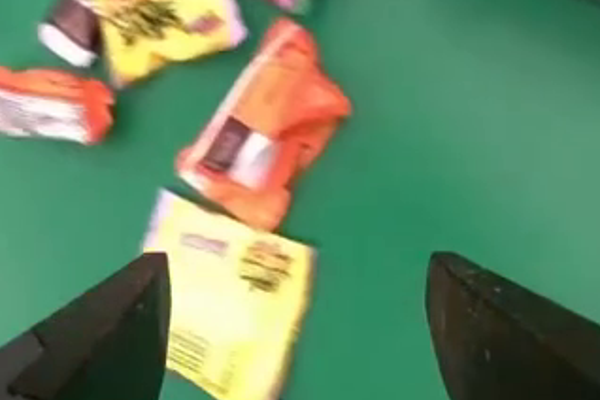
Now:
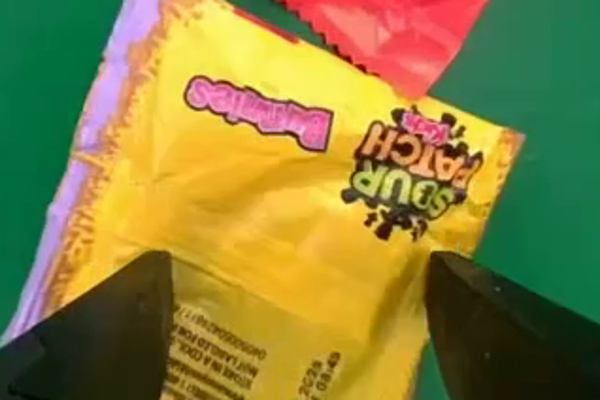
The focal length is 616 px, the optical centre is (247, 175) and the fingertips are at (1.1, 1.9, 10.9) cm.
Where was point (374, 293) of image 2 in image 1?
[255, 317]
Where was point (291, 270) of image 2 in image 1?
[219, 308]
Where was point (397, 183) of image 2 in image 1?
[260, 271]
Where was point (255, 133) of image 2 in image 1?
[204, 252]
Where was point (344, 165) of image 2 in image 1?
[237, 263]
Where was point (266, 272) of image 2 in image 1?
[209, 309]
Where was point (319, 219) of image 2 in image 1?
[229, 286]
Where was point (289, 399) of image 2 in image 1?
[222, 363]
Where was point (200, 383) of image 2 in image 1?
[183, 355]
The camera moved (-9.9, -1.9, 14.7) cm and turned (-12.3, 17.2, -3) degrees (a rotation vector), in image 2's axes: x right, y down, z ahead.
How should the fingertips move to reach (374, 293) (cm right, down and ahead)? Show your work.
In image 1: (255, 317)
Lens distortion: small
Without the rotation = (255, 317) rotated by (12.3, -17.2, 3) degrees = (62, 180)
Parallax in x = 62 - 374 = -312 px
Pixels from centre = 62 - 247 = -185 px
Depth = (focal length * move right - pixels from centre * move ahead) / parallax = (616 * (-9.9) - (-185) * 14.7) / (-312) = (-6098.4 - (-2719.5)) / (-312) = -3378.9 / (-312) = 10.8 cm
Right of the camera = (x - centre x) * depth / focal length = (374 - 247) * 10.8 / 616 = 2.2 cm
Down from the camera = (y - centre y) * depth / focal length = (293 - 175) * 10.8 / 616 = 2.1 cm
From the fingertips = (right, down, depth) - fingertips = (2.2, 2.1, 10.8) - (1.1, 1.9, 10.9) = (1.1, 0.2, -0.1) cm
Is that point where the fingertips would close? yes
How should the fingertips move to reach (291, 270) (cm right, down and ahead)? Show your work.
In image 1: (219, 308)
Lens distortion: small
Without the rotation = (219, 308) rotated by (12.3, -17.2, 3) degrees = (24, 170)
Parallax in x = 24 - 291 = -267 px
Pixels from centre = 24 - 247 = -223 px
Depth = (focal length * move right - pixels from centre * move ahead) / parallax = (616 * (-9.9) - (-223) * 14.7) / (-267) = (-6098.4 - (-3278.1)) / (-267) = -2820.3 / (-267) = 10.6 cm
Right of the camera = (x - centre x) * depth / focal length = (291 - 247) * 10.6 / 616 = 0.8 cm
Down from the camera = (y - centre y) * depth / focal length = (270 - 175) * 10.6 / 616 = 1.6 cm
From the fingertips = (right, down, depth) - fingertips = (0.8, 1.6, 10.6) - (1.1, 1.9, 10.9) = (-0.3, -0.3, -0.3) cm
Is that point where the fingertips would close? yes
